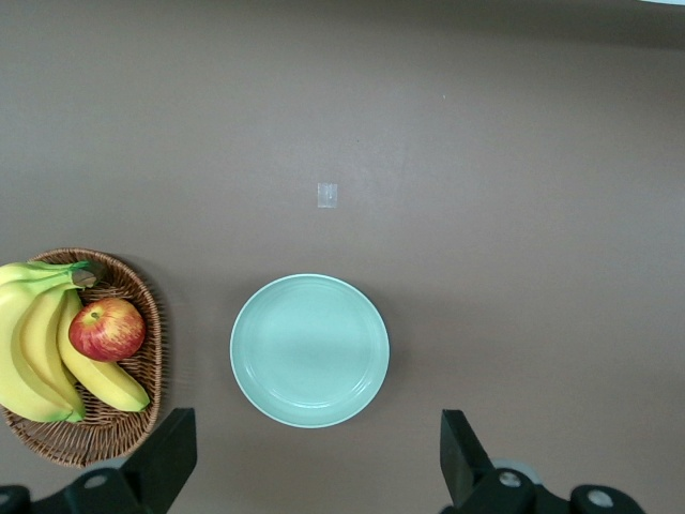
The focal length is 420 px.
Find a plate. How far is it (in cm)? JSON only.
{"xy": [310, 345], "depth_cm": 53.2}
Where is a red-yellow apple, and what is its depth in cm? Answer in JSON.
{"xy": [108, 329], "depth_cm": 46.8}
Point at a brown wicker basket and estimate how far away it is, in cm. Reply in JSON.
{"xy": [110, 433], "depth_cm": 54.1}
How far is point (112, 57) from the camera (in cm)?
51.0
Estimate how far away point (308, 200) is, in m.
0.520
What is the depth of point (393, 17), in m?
0.498
